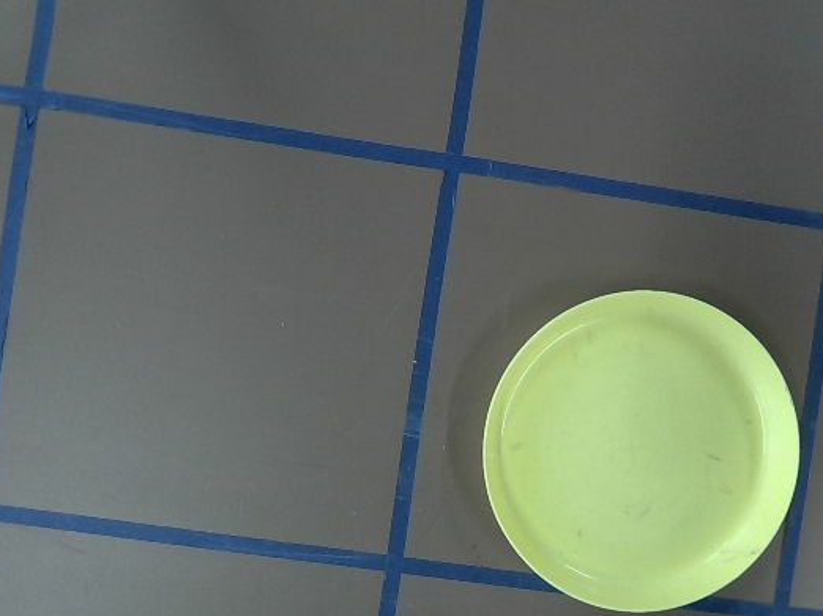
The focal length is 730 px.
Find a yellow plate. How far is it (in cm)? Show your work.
Pixel: (642, 434)
Opposite edges: (640, 292), (640, 610)
Size in pixels = 610 - 292 = 318 px
Real size ≈ 18.4 cm
Distance = focal length * real size / size in pixels = 730 * 18.4 / 318 = 42.2 cm
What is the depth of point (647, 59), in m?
0.426
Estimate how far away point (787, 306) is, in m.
0.436
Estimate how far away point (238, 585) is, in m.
0.424
